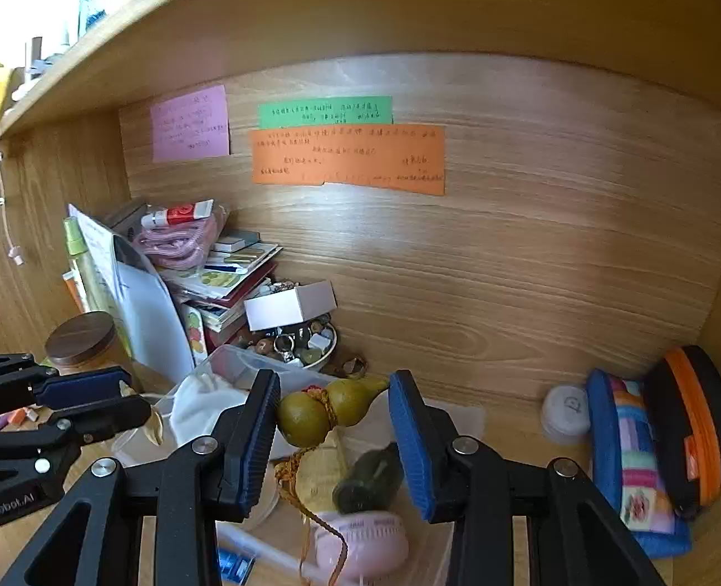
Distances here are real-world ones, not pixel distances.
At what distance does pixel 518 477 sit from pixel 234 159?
15.58 inches

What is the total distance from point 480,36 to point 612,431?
32.4 centimetres

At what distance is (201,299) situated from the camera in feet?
1.055

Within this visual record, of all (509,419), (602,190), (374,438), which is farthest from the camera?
(509,419)

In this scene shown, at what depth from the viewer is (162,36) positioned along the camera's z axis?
0.124 m

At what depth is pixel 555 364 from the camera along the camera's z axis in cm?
32.3

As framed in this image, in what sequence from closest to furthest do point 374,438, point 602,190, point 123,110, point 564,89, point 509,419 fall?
point 564,89 → point 602,190 → point 374,438 → point 509,419 → point 123,110

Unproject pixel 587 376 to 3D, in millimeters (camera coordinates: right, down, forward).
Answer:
(252, 89, 312)

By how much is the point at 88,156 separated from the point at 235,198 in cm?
25.7

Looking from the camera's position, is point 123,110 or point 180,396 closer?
point 180,396

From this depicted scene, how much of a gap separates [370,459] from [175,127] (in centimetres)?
44.0

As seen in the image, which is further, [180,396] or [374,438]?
[374,438]

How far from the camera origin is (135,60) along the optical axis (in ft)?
0.496

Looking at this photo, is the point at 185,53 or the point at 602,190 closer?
the point at 185,53

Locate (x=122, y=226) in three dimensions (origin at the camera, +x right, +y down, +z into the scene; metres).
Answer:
(-0.315, -0.091, 0.373)

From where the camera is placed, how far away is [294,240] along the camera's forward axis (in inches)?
14.95

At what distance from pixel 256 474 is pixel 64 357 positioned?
296 mm

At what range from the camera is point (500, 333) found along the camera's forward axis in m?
0.336

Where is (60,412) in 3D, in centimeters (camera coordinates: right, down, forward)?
(-13.3, 5.4, 10.3)

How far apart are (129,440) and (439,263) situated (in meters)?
0.322

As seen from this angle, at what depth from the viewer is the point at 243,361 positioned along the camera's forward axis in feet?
1.089

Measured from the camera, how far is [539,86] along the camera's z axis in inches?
8.57

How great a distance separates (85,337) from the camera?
0.261 metres
